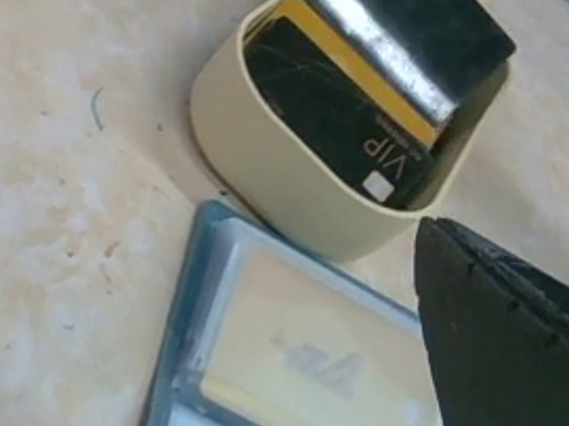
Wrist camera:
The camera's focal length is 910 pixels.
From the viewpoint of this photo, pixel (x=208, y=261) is 312 millimetres away.
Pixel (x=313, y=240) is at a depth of 349 millimetres.
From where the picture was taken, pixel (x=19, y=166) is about 298 millimetres away.
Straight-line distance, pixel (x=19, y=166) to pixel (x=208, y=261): 72 millimetres.
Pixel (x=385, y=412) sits 315 millimetres from the camera.
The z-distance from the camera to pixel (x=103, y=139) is 328 millimetres.
